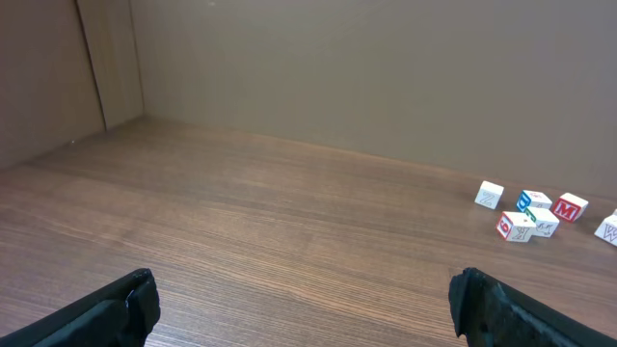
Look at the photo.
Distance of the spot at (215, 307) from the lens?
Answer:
It's 28.7 cm away.
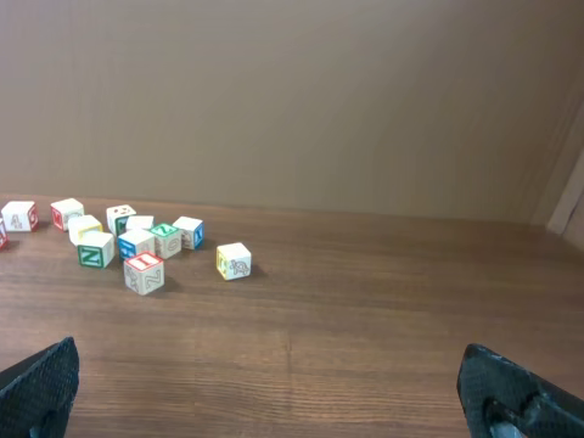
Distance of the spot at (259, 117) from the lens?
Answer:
It's 58.5 cm away.
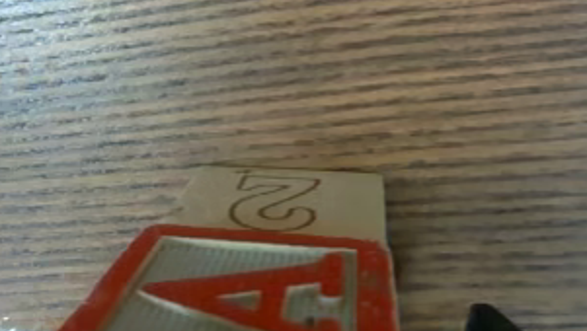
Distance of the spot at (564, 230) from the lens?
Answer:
It's 10.6 cm away.
